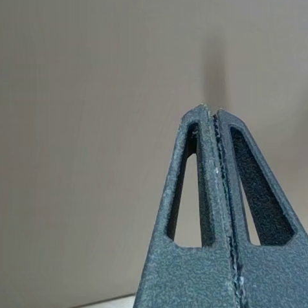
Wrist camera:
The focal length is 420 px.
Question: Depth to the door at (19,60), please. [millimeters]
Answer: 445 millimeters

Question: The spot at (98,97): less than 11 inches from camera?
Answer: nope

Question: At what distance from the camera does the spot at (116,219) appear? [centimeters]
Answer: 66.6 centimeters

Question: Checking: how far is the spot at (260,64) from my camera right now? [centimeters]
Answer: 48.5 centimeters

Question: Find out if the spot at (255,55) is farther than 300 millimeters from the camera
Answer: yep

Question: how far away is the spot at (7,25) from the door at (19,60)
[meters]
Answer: 0.040 meters

